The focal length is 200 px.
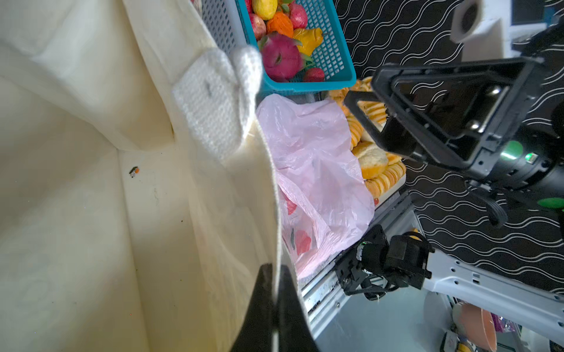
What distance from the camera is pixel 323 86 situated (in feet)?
1.311

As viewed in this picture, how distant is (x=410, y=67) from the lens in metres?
0.135

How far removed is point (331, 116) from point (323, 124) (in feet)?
0.095

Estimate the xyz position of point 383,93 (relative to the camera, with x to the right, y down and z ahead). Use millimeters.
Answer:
(76, -48, 140)

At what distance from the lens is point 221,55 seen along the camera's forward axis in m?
0.068

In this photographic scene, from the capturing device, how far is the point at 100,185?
27.6 cm

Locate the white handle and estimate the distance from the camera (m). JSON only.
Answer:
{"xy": [213, 100], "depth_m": 0.072}

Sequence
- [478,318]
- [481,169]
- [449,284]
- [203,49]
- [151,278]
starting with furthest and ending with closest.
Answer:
[478,318]
[449,284]
[151,278]
[481,169]
[203,49]

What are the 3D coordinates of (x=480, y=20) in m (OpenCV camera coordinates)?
(0.164, -0.109, 0.159)

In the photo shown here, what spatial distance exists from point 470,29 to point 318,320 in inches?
18.82

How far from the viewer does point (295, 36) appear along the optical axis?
0.470 m

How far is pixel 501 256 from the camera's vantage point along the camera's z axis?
20.17 inches

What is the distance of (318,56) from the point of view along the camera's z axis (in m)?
0.513

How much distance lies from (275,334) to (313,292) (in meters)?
0.414

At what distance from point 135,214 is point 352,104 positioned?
333 mm

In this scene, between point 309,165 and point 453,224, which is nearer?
point 309,165

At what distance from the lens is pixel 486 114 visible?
0.123 meters

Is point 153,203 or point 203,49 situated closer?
point 203,49
